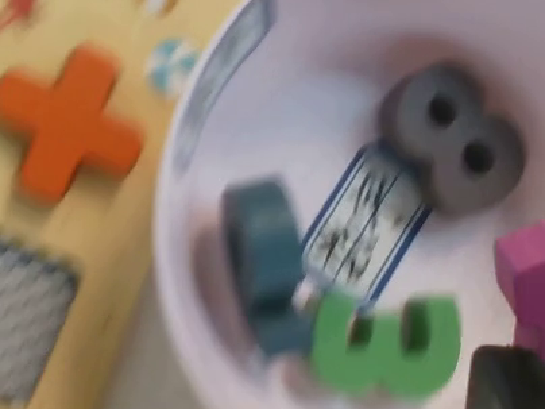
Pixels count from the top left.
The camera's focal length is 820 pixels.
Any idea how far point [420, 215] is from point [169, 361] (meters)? 0.081 m
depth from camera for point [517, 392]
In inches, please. 3.8 in
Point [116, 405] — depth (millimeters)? 217 mm
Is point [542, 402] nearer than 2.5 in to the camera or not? no
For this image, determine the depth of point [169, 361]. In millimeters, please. 221 mm
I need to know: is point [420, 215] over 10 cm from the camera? yes
